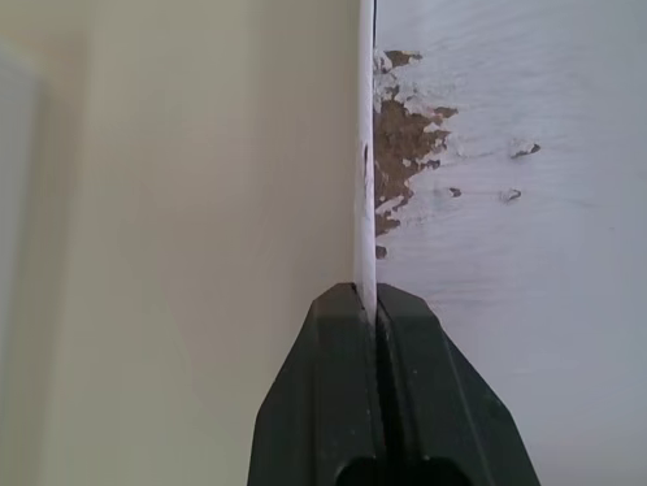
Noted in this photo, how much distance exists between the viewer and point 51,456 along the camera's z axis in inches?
4.87

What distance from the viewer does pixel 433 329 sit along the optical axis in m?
0.075

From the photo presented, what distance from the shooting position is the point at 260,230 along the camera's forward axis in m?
0.125

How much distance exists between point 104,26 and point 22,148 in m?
0.036

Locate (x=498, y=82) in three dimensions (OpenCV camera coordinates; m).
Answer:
(0.042, -0.038, 0.123)

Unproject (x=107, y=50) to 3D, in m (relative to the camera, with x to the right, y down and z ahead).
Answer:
(-0.052, -0.047, 0.124)

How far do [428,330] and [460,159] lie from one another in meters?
0.061

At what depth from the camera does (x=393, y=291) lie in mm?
90

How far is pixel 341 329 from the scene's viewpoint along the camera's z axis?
7.6cm

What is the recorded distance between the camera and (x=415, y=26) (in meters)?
0.122

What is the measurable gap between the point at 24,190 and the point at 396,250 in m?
0.091

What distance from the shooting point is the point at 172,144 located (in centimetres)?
12.5

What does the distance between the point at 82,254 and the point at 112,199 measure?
0.050 feet

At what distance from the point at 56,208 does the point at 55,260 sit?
0.013 m

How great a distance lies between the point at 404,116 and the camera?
0.401 feet

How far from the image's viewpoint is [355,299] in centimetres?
8.6

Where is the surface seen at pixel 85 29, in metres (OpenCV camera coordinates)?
(-0.058, -0.052, 0.124)

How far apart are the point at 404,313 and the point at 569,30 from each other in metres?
0.089
